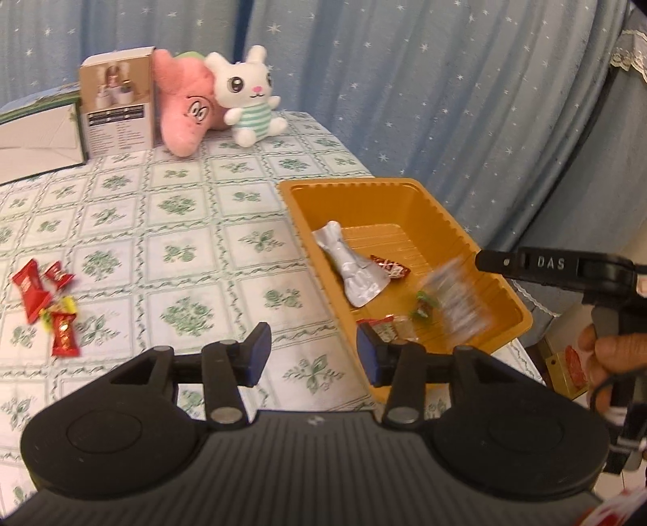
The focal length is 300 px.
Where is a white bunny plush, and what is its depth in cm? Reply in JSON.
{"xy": [243, 84], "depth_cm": 44.7}
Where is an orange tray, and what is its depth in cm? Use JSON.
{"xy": [394, 219], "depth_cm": 43.8}
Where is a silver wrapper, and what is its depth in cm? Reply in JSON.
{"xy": [364, 278], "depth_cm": 32.8}
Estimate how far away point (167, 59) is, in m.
0.39
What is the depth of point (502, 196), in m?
0.97
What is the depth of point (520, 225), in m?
1.05
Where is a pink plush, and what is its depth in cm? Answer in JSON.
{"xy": [189, 110], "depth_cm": 45.9}
